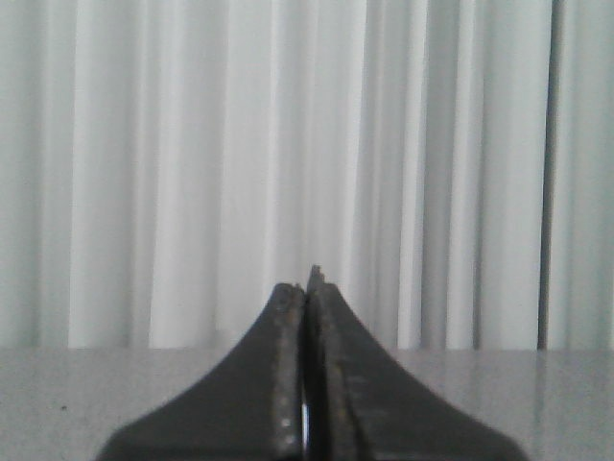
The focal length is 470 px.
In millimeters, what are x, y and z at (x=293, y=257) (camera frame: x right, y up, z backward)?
(-25, -83, -801)

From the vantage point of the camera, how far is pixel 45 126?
30.42 inches

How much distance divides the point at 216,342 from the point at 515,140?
619 mm

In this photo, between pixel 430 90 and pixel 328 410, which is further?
pixel 430 90

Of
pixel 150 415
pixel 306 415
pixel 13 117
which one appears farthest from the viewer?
pixel 13 117

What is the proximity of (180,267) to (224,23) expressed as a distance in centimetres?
41.2

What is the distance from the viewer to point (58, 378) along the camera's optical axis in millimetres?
645

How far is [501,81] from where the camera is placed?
81.7 cm

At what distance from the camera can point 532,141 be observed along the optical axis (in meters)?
0.806

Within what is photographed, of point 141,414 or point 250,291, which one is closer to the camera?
point 141,414

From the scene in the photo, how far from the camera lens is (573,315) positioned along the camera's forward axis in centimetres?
84.1

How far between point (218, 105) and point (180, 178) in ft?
0.453

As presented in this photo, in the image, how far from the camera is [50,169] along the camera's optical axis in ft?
2.556

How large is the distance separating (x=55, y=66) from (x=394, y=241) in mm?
631

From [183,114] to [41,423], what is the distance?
18.42 inches

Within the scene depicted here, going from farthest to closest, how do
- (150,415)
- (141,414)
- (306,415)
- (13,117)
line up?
1. (13,117)
2. (141,414)
3. (306,415)
4. (150,415)

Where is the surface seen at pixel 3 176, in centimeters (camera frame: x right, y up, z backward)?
(-48.1, 5.2, -74.9)

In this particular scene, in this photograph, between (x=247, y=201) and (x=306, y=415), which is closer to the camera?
(x=306, y=415)

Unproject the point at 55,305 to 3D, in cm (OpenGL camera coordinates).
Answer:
(-41.8, -16.0, -78.6)

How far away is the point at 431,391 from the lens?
7.4cm

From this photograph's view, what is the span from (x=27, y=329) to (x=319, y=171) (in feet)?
1.800

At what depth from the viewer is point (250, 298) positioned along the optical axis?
798 mm

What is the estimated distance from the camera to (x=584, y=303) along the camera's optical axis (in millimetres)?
845
